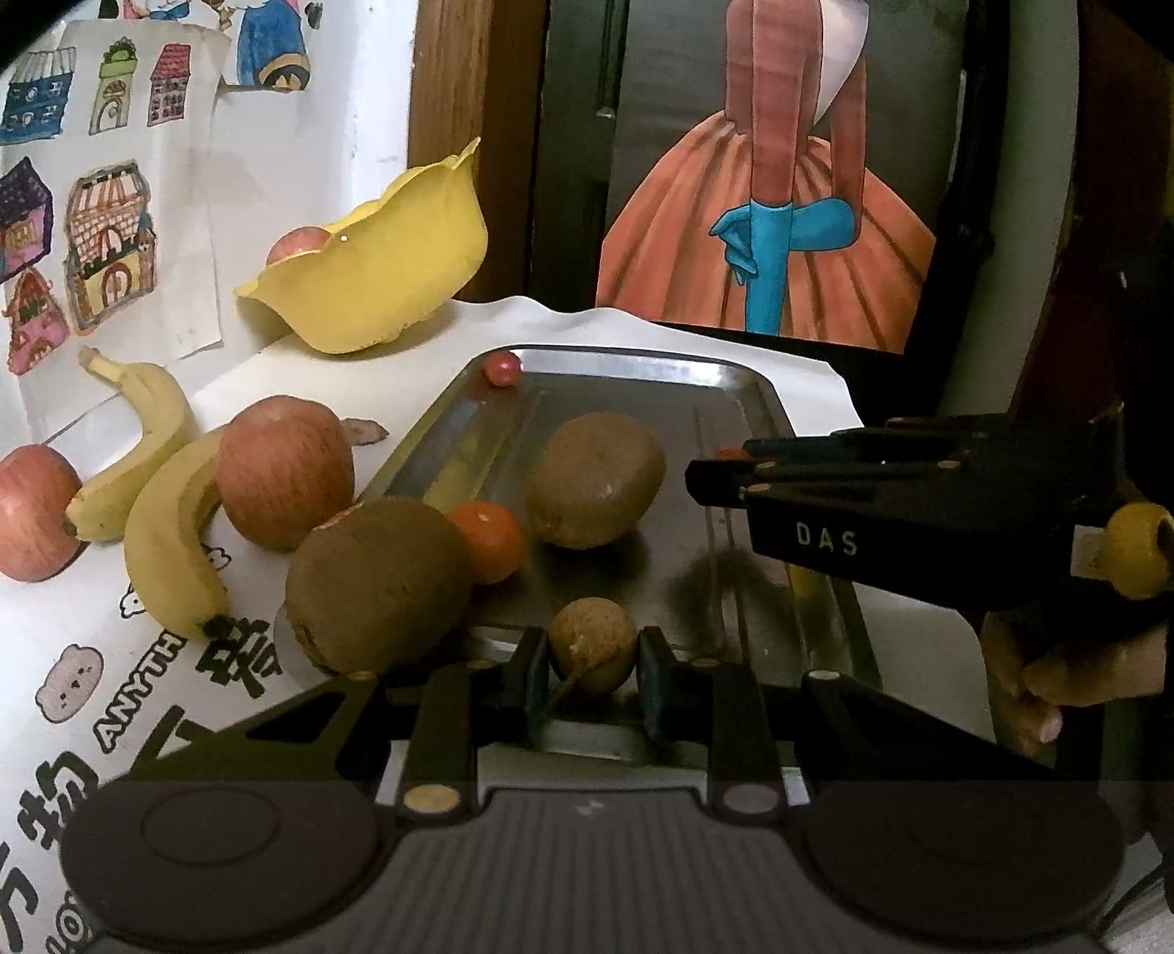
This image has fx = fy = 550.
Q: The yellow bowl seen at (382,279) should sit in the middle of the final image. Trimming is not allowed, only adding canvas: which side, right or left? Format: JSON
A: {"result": "left"}
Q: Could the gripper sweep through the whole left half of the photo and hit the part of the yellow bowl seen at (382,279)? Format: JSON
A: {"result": "yes"}
